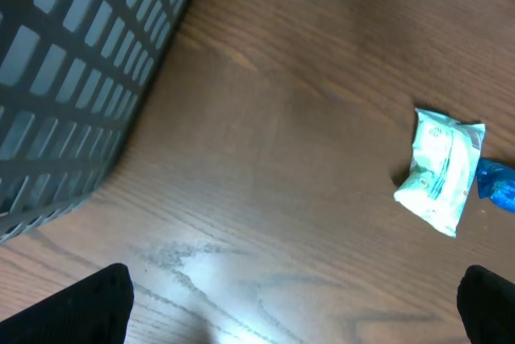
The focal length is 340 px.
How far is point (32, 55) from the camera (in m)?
0.161
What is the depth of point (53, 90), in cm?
18.9
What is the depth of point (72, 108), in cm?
21.8
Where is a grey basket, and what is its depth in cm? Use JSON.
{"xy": [61, 33], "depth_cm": 17.6}
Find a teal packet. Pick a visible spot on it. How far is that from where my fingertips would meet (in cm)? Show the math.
Where the fingertips would meet: pixel (289, 284), depth ≈ 9.5 cm
Teal packet: pixel (433, 193), depth ≈ 34.4 cm
Forward = object depth − fingertip depth = 34.4 − 9.5 = 24.9 cm
Right of the fingertips ≈ 14.2 cm
Down from the fingertips ≈ -0.3 cm
Total distance = √(forward² + right² + down²) = √(24.9² + 14.2² + (-0.3)²) = 28.7 cm
